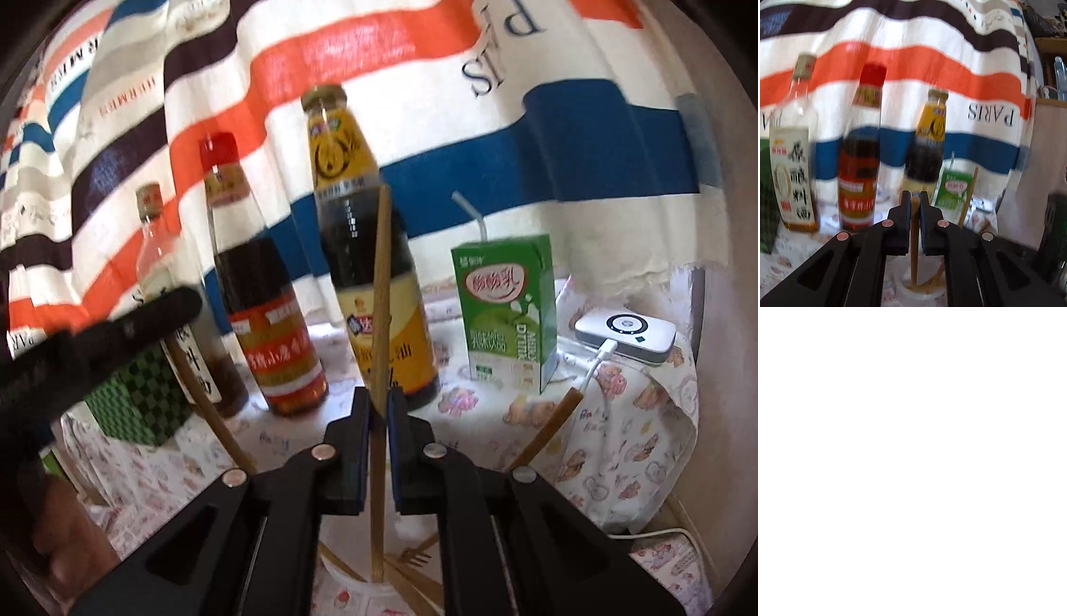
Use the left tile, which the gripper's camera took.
more remote of the point at (172, 420) and the point at (259, 84): point at (172, 420)
more remote of the long brown wooden chopstick at (381, 361) and the fork at (414, 556): fork
more remote of the point at (305, 202) and the white cup at (353, 556): point at (305, 202)
more remote of the point at (326, 189) and the point at (545, 428): point at (326, 189)
more remote of the point at (484, 306) and the point at (582, 164): point at (484, 306)
